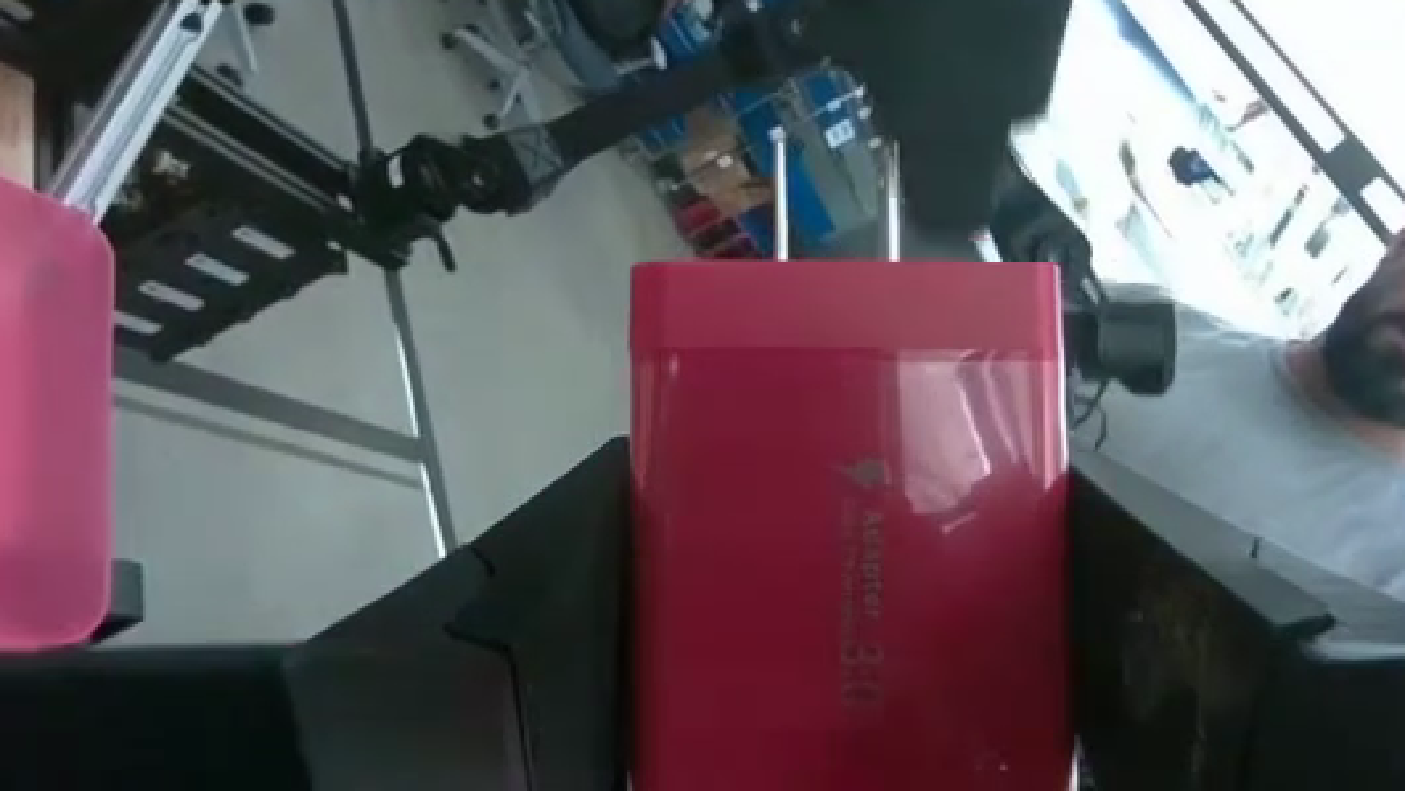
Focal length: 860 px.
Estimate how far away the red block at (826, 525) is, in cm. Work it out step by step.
True size ≈ 4.4 cm
Endpoints: (636, 527), (1065, 523)
Size in pixels = √((1065 - 636)² + (527 - 523)²) = 429 px
Distance from the camera = focal length · true size / size in pixels = 860 · 4.4 / 429 = 8.8 cm
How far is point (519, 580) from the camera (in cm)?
6.8
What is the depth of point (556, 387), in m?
2.75
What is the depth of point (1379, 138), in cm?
334.8
